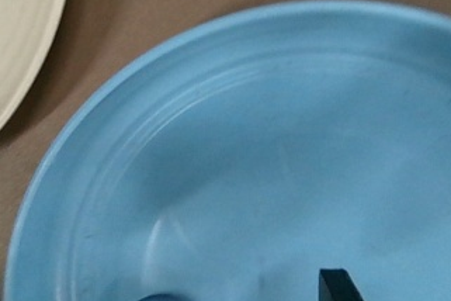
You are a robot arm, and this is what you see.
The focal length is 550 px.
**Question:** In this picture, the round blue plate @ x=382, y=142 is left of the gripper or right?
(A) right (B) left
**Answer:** A

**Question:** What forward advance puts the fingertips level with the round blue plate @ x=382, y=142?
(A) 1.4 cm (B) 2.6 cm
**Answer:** A

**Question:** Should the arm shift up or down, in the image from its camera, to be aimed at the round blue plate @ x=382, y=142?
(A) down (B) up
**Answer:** B

